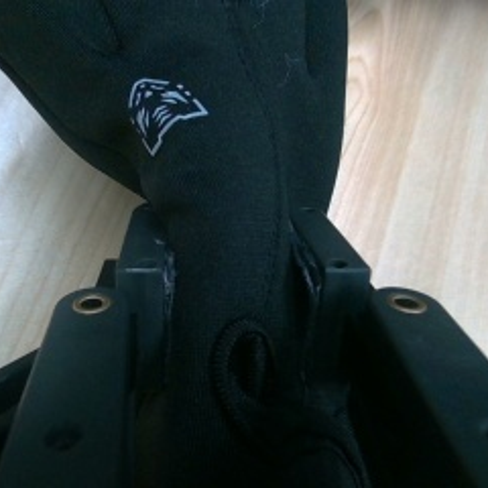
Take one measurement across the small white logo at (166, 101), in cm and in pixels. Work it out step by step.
Physical span ≈ 1.4 cm
Opposite edges: (134, 127), (184, 88)
Apparent span = √((184 - 134)² + (127 - 88)²) = 63 px
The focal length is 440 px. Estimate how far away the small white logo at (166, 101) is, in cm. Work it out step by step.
Depth = focal length · physical span / apparent span = 440 · 1.4 / 63 = 9.8 cm
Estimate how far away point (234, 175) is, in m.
0.09
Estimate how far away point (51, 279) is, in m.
0.14
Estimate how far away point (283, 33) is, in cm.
10.4
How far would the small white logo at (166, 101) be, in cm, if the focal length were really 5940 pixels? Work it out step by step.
Depth = focal length · physical span / apparent span = 5940 · 1.4 / 63 = 132.0 cm
